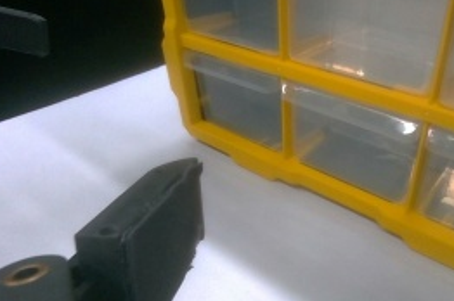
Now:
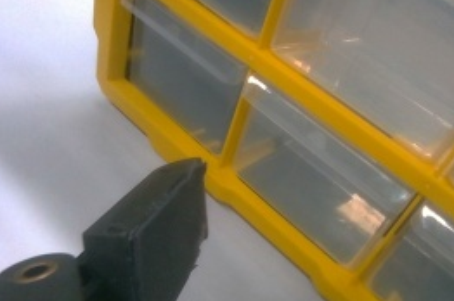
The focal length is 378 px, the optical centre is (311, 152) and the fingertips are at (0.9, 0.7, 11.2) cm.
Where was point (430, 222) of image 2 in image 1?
[438, 139]
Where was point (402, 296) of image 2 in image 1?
out of view
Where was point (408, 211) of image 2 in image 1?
[422, 139]
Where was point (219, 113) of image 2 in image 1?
[273, 120]
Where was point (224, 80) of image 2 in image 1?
[267, 92]
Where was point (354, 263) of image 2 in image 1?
[405, 198]
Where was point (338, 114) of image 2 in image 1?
[350, 86]
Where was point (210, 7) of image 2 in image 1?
[244, 46]
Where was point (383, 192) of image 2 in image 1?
[399, 130]
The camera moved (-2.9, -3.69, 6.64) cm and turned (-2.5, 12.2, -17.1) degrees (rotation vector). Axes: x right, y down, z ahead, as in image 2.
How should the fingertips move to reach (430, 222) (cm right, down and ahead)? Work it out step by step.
Match in image 1: (438, 139)
Lens distortion: small
With the camera's turn undone = (438, 139) rotated by (2.5, -12.2, 17.1) degrees = (355, 148)
Shift in x = 355 − 430 = -75 px
Pixels from centre = 355 − 311 = 44 px
Depth = (focal length × move right − pixels from centre × move ahead) / shift = (378 × (-2.9) − 44 × 6.64) / (-75) = (-1096.2 − 292.16) / (-75) = -1388.36 / (-75) = 18.5 cm
Right of the camera = (x − centre x) × depth / focal length = (430 − 311) × 18.5 / 378 = 5.8 cm
Down from the camera = (y − centre y) × depth / focal length = (222 − 152) × 18.5 / 378 = 3.4 cm
From the fingertips = (right, down, depth) − fingertips = (5.8, 3.4, 18.5) − (0.9, 0.7, 11.2) = (4.9, 2.7, 7.3) cm
Between the fingers? no
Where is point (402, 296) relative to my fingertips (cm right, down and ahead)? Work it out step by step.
Match in image 1: out of view, so can't triangulate
Depth by eye ≈ 22.3 cm
Right of the camera = (x − centre x) × depth / focal length = (402 − 311) × 22.3 / 378 = 5.4 cm
Down from the camera = (y − centre y) × depth / focal length = (296 − 152) × 22.3 / 378 = 8.5 cm
From the fingertips = (right, down, depth) − fingertips = (5.4, 8.5, 22.3) − (0.9, 0.7, 11.2) = (4.5, 7.8, 11.1) cm
Between the fingers? no
